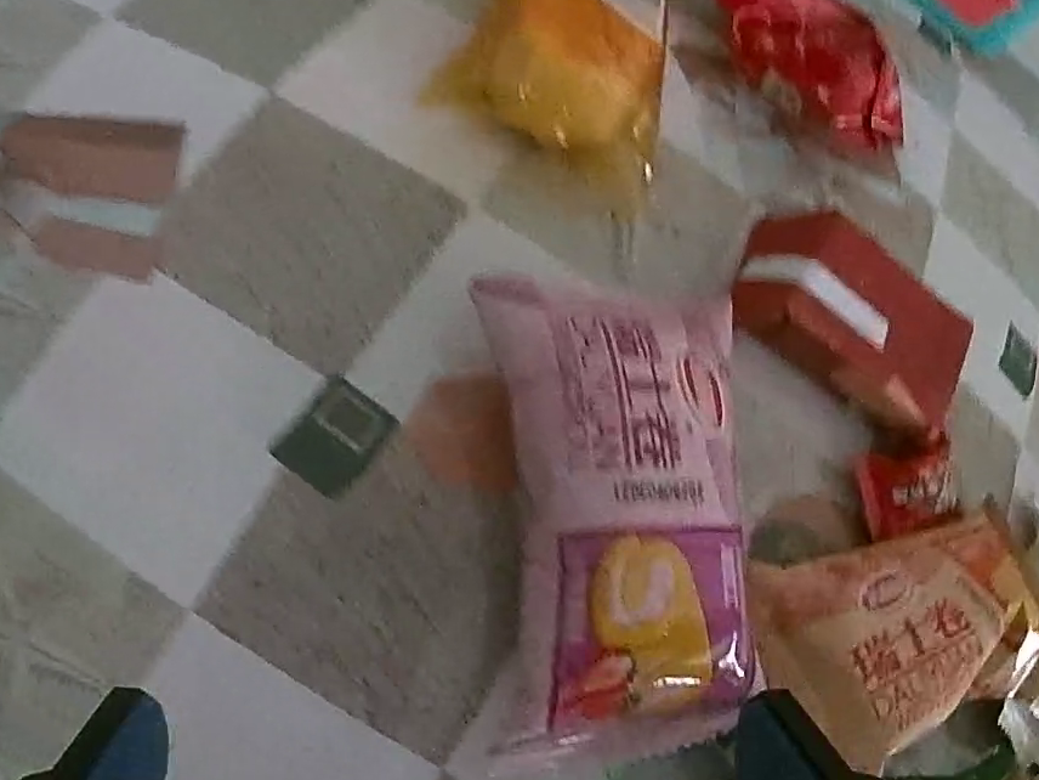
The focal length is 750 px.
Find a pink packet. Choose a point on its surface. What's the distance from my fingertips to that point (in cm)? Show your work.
Where the fingertips would meet: pixel (444, 686), depth: about 13.1 cm
Pink packet: pixel (619, 531), depth: about 13.4 cm
Ahead = object depth - fingertip depth = 13.4 - 13.1 = 0.3 cm
Right of the fingertips: about 3.2 cm
Down from the fingertips: about -2.7 cm
Distance = sqrt(ahead^2 + right^2 + down^2) = sqrt(0.3^2 + 3.2^2 + (-2.7)^2) = 4.2 cm
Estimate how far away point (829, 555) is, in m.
0.165
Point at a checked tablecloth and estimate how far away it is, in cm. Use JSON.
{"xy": [329, 204], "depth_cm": 17.6}
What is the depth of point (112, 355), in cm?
16.0
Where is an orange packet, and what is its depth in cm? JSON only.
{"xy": [572, 22], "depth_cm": 15.3}
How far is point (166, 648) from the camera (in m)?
0.151
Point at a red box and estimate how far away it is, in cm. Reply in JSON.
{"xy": [851, 325], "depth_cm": 16.8}
